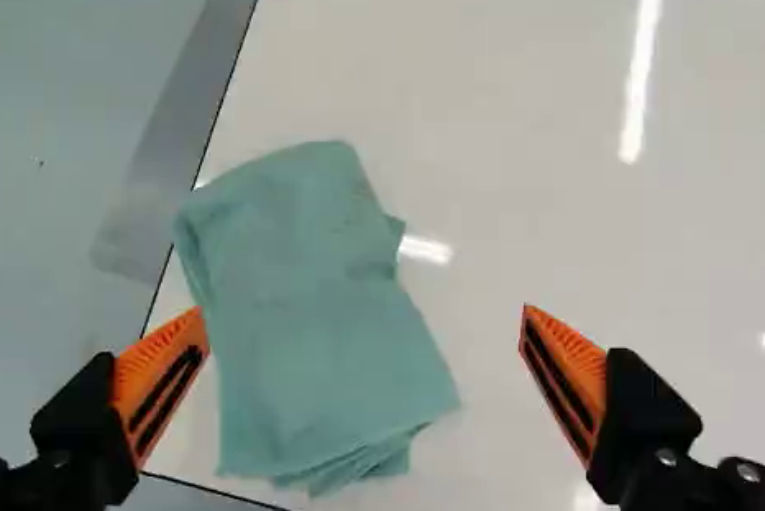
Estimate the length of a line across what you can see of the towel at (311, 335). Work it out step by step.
Actual size ≈ 23.2 cm
Edges: (263, 156), (351, 481)
Apparent size = sqrt((351 - 263)^2 + (481 - 156)^2) = 337 px
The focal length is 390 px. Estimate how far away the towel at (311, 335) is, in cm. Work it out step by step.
Depth = focal length * actual size / apparent size = 390 * 23.2 / 337 = 26.8 cm
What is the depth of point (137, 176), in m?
1.113
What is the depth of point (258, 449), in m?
0.241
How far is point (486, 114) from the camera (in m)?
0.343
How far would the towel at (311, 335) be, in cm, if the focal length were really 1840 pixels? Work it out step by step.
Depth = focal length * actual size / apparent size = 1840 * 23.2 / 337 = 126.7 cm
